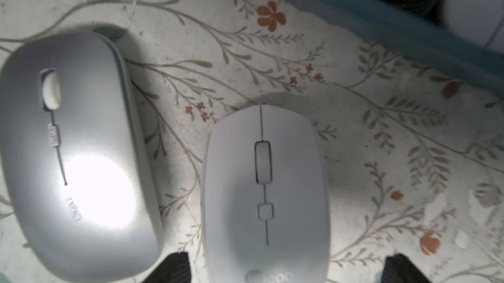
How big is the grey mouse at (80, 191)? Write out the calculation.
True span ≈ 10.6 cm
Opposite edges: (45, 37), (102, 282)
Span in pixels = √((102 - 45)² + (282 - 37)²) = 252 px
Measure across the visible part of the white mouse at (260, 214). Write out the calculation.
True span ≈ 5.5 cm
Opposite edges: (203, 217), (329, 212)
Span in pixels = √((329 - 203)² + (217 - 212)²) = 126 px
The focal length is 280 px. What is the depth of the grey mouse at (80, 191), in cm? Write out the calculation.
Depth = focal length · true span / span in pixels = 280 · 10.6 / 252 = 11.8 cm
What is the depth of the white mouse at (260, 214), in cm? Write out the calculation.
Depth = focal length · true span / span in pixels = 280 · 5.5 / 126 = 12.2 cm
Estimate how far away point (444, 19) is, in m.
0.13
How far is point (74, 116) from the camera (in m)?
0.12
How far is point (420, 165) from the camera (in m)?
0.15
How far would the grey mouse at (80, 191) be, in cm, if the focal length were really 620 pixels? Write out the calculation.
Depth = focal length · true span / span in pixels = 620 · 10.6 / 252 = 26.1 cm
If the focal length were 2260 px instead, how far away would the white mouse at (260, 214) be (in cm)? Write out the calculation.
Depth = focal length · true span / span in pixels = 2260 · 5.5 / 126 = 98.7 cm
